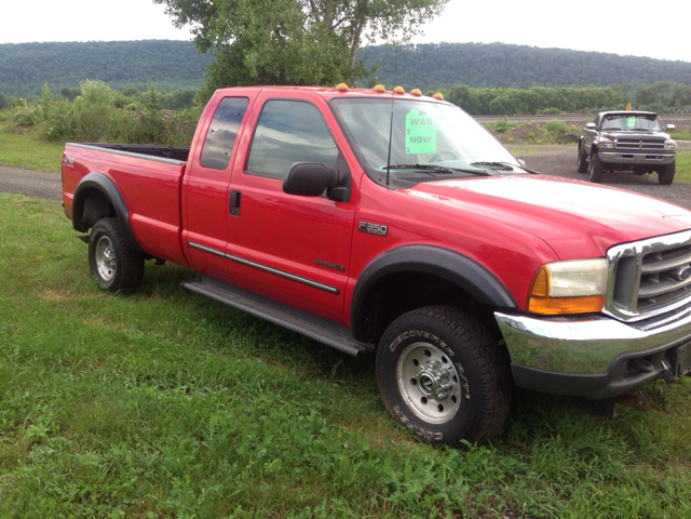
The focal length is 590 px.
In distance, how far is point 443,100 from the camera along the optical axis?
4656mm

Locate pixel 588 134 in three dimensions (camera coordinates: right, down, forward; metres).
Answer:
(6.16, -3.16, 14.87)

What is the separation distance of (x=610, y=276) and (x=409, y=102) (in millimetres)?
1994

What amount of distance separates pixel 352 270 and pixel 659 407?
2.04m

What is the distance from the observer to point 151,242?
491cm

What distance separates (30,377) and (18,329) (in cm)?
88

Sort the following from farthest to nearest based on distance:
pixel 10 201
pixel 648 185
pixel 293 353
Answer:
pixel 648 185
pixel 10 201
pixel 293 353

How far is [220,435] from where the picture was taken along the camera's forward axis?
113 inches

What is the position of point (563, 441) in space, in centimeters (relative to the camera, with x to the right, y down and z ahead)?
(115, 96, 311)

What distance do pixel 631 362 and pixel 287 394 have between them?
1.88 meters

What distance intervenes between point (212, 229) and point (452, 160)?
5.81 ft

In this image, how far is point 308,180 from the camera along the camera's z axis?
10.4 feet

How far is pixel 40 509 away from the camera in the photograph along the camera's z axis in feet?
8.00

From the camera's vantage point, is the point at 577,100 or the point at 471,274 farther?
the point at 577,100

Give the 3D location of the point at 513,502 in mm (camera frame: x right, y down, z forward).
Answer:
(763, 1101, 2668)

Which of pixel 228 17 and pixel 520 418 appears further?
pixel 228 17

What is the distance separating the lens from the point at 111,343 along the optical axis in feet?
13.4

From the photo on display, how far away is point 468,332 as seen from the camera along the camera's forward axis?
9.43ft

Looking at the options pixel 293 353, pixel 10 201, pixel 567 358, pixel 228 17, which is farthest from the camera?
pixel 228 17

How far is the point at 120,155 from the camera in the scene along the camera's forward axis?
206 inches

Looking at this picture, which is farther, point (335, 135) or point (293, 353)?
point (293, 353)

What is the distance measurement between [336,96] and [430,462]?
227cm

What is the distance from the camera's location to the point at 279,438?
294cm
